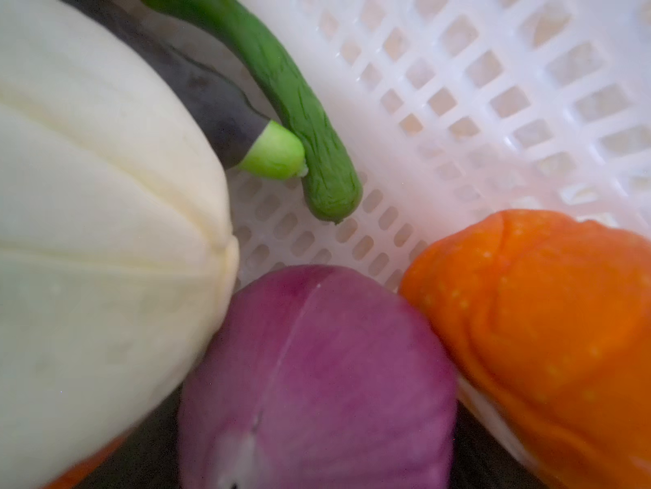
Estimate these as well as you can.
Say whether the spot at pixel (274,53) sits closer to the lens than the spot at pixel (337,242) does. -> yes
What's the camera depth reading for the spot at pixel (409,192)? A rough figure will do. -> In this image, the depth of the spot at pixel (409,192) is roughly 10 centimetres.
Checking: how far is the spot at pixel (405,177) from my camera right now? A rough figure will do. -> Seen from the camera, the spot at pixel (405,177) lies at a depth of 10 centimetres.
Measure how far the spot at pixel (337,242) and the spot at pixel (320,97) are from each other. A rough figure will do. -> The spot at pixel (337,242) and the spot at pixel (320,97) sit about 5 centimetres from each other.
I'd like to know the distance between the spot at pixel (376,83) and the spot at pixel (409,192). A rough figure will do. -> The distance separating the spot at pixel (376,83) and the spot at pixel (409,192) is roughly 4 centimetres.
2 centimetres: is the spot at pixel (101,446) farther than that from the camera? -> yes
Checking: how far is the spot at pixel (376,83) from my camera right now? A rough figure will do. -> The camera is separated from the spot at pixel (376,83) by 9 centimetres.
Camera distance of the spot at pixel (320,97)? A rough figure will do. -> The spot at pixel (320,97) sits 9 centimetres from the camera.
